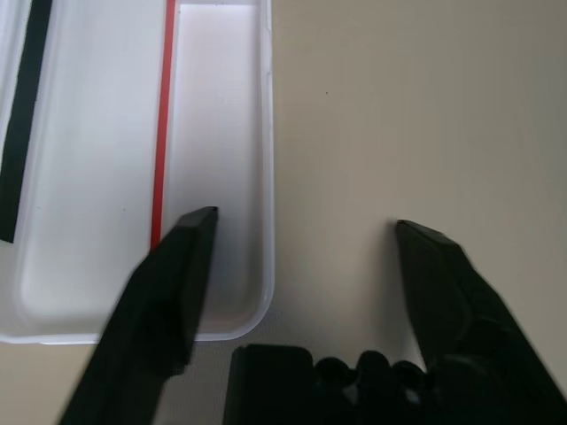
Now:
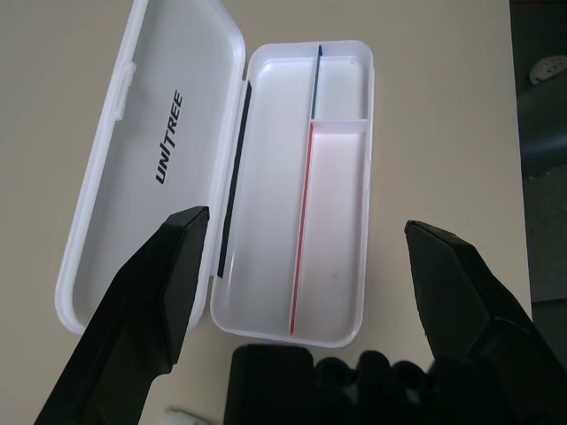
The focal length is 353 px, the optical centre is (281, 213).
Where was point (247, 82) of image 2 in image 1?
out of view
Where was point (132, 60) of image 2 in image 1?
out of view
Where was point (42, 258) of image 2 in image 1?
out of view
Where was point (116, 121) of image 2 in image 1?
out of view
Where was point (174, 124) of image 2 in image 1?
out of view
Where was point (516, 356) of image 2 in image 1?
on the gripper
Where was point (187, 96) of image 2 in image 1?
out of view
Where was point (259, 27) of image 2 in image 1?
out of view
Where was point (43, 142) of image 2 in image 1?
out of view
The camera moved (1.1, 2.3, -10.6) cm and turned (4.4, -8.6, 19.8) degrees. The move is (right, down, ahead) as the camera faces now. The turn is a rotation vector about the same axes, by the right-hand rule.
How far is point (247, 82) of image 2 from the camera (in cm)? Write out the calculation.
Same point in image 1: out of view, so can't triangulate
Depth by eye ≈ 24.5 cm
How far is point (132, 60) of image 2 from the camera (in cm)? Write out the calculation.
Same point in image 1: out of view, so can't triangulate
Depth by eye ≈ 16.4 cm
